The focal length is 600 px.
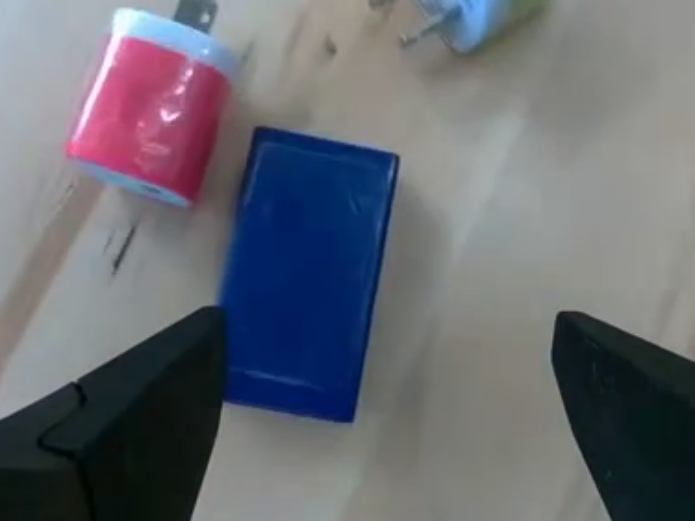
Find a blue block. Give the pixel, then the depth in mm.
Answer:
(306,271), 131 mm

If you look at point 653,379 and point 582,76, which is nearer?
point 653,379

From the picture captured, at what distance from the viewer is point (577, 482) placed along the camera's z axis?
0.145 metres

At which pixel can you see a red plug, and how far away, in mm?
(152, 110), 120 mm

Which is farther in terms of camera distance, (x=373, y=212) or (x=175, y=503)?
(x=373, y=212)

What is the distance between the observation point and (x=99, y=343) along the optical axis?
143 millimetres

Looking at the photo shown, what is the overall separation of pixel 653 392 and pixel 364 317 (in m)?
0.063

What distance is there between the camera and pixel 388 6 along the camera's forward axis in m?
0.156

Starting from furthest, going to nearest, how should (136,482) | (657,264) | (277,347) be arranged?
(657,264) > (277,347) > (136,482)

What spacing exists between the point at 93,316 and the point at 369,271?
68 mm

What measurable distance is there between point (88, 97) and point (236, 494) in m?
0.094

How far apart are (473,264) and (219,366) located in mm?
74

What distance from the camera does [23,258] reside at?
14.5 cm

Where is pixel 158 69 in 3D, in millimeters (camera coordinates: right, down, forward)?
(-39, -39, 120)

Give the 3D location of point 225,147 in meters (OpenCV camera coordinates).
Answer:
(-0.031, -0.028, 0.150)

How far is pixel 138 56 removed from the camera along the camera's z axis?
0.120 m

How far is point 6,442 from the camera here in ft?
0.200

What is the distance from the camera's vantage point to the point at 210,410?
9.6 centimetres

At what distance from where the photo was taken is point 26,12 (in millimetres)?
152
